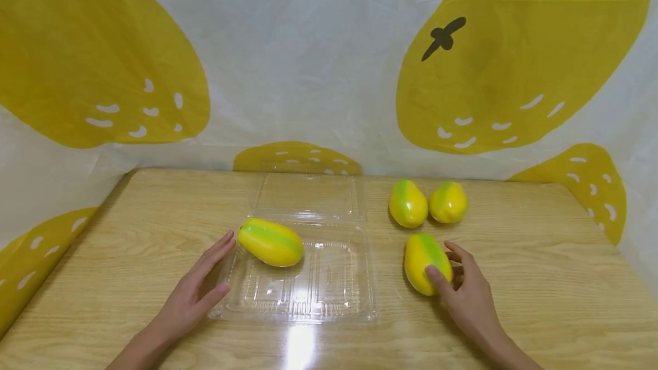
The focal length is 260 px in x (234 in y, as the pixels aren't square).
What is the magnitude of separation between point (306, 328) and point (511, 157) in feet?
1.710

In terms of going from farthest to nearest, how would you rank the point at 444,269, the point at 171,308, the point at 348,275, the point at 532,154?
the point at 532,154 → the point at 348,275 → the point at 444,269 → the point at 171,308

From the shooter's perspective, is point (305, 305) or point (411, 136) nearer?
point (305, 305)

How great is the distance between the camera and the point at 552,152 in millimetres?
515

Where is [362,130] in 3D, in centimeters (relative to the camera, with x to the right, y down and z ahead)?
(5.9, -10.9, 46.8)

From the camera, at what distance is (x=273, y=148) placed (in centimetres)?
53.8

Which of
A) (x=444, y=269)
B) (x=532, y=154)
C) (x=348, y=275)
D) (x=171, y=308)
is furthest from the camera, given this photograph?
(x=532, y=154)

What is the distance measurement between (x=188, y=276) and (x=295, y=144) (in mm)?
306

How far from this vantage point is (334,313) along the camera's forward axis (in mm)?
398

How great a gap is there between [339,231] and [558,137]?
0.446 m

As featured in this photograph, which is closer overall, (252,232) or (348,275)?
(252,232)

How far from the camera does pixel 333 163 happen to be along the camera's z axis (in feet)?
1.857

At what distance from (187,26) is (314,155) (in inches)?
11.77

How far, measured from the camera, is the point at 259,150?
554 millimetres

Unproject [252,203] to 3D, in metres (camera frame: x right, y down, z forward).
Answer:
(-0.157, 0.041, 0.528)

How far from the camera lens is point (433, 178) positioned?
23.66 inches

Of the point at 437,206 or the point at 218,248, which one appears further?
the point at 437,206

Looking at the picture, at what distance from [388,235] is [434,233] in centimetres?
9.0

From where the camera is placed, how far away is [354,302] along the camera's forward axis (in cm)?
41.0

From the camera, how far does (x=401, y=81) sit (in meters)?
0.388

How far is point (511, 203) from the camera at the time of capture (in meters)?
0.558

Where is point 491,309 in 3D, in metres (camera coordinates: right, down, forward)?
(0.218, 0.185, 0.347)

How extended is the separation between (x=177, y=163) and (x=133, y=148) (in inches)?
3.23
